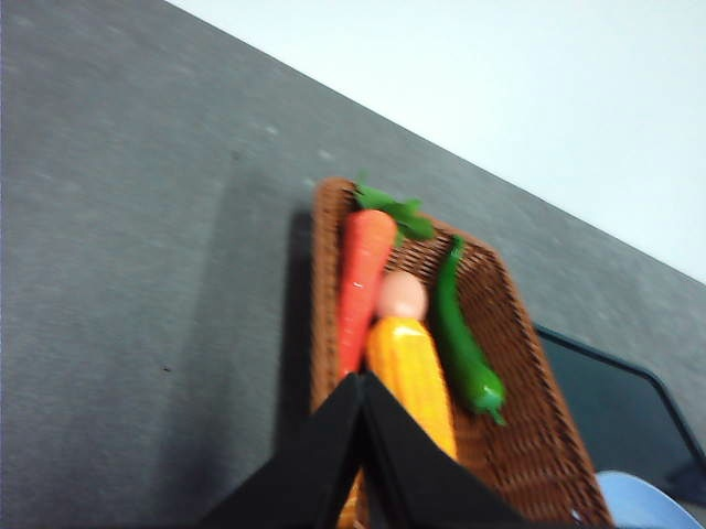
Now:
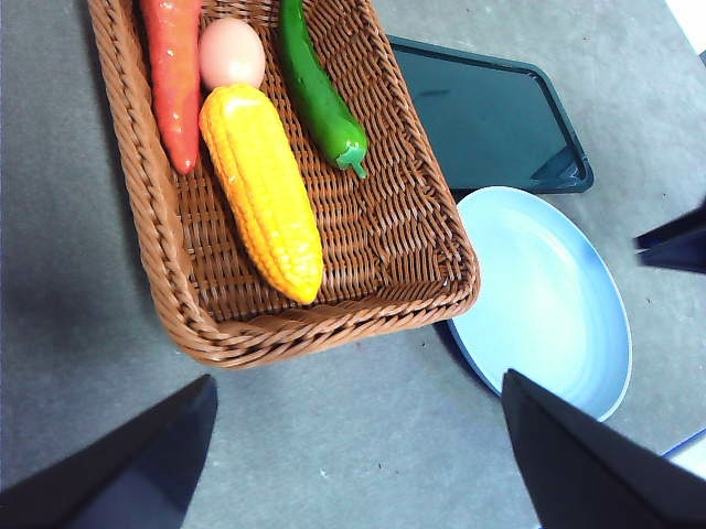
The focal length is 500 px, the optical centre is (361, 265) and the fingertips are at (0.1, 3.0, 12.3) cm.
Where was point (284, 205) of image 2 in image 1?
[433, 425]
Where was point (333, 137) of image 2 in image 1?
[473, 379]
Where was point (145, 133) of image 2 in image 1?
[335, 333]
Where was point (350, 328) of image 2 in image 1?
out of view
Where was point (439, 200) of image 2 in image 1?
[578, 465]
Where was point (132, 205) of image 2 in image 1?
[313, 388]
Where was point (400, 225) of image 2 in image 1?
[532, 484]
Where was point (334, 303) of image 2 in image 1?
out of view
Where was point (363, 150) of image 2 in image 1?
[500, 398]
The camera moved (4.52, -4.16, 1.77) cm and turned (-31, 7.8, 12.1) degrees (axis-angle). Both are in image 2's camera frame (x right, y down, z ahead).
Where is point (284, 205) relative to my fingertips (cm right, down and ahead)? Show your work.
Same point in image 1: (433, 425)
Lens distortion: small
Corrected for the turn = (433, 425) rotated by (31, -7.8, -12.1) degrees = (365, 138)
Shift in x = 365 - 284 = 81 px
Pixels from centre = 365 - 361 = 4 px
Depth = (focal length * move right - pixels from centre * move ahead) / shift = (500 * 4.52 - 4 * 1.77) / 81 = (2260 - 7.08) / 81 = 2252.92 / 81 = 27.8 cm
Right of the camera = (x - centre x) * depth / focal length = (284 - 361) * 27.8 / 500 = -4.3 cm
Down from the camera = (y - centre y) * depth / focal length = (205 - 265) * 27.8 / 500 = -3.3 cm
From the fingertips = (right, down, depth) - fingertips = (-4.3, -3.3, 27.8) - (0.1, 3.0, 12.3) = (-4.4, -6.3, 15.5) cm
Between the fingers? no
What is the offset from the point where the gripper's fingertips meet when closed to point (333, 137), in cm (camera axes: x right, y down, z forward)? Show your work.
Same point in image 1: (473, 379)
Lens distortion: small
Corrected for the turn = (473, 379) rotated by (31, -7.8, -12.1) degrees = (397, 83)
Shift in x = 397 - 333 = 64 px
Pixels from centre = 397 - 361 = 36 px
Depth = (focal length * move right - pixels from centre * move ahead) / shift = (500 * 4.52 - 36 * 1.77) / 64 = (2260 - 63.72) / 64 = 2196.28 / 64 = 34.3 cm
Right of the camera = (x - centre x) * depth / focal length = (333 - 361) * 34.3 / 500 = -1.9 cm
Down from the camera = (y - centre y) * depth / focal length = (137 - 265) * 34.3 / 500 = -8.8 cm
From the fingertips = (right, down, depth) - fingertips = (-1.9, -8.8, 34.3) - (0.1, 3.0, 12.3) = (-2.0, -11.8, 22.0) cm
Between the fingers? no
